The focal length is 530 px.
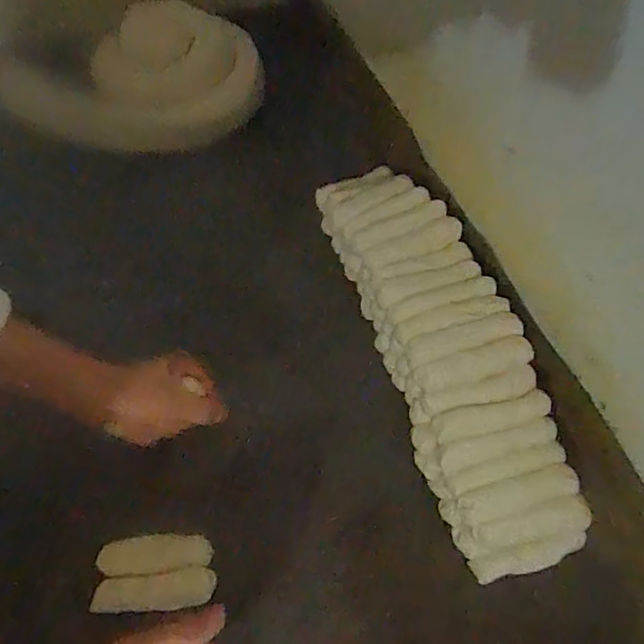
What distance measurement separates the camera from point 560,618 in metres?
0.492

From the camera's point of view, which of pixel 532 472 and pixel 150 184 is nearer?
pixel 532 472

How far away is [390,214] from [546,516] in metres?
0.369

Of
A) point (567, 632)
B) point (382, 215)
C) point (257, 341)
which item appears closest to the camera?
point (567, 632)

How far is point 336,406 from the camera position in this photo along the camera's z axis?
687mm

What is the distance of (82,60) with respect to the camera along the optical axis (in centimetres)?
69.8

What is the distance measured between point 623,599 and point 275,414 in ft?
1.360

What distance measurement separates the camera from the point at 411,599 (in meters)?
0.529

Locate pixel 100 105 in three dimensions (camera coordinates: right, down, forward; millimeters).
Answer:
(-301, -295, 720)

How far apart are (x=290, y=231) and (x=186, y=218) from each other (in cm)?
15.3

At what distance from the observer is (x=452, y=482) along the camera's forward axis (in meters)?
0.514

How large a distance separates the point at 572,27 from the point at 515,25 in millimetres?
53

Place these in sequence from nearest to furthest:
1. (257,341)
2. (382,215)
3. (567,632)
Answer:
1. (567,632)
2. (382,215)
3. (257,341)

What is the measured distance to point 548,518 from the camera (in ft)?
1.659

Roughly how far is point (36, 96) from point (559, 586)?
831mm

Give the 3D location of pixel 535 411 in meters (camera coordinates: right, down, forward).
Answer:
(0.218, 0.091, 0.540)

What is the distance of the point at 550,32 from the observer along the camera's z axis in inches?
20.86

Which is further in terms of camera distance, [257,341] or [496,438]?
[257,341]

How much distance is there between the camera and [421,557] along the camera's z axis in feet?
1.821

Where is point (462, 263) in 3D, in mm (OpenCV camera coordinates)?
(159, -66, 599)

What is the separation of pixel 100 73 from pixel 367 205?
0.402 meters

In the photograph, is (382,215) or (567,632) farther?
(382,215)

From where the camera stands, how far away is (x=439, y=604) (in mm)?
522
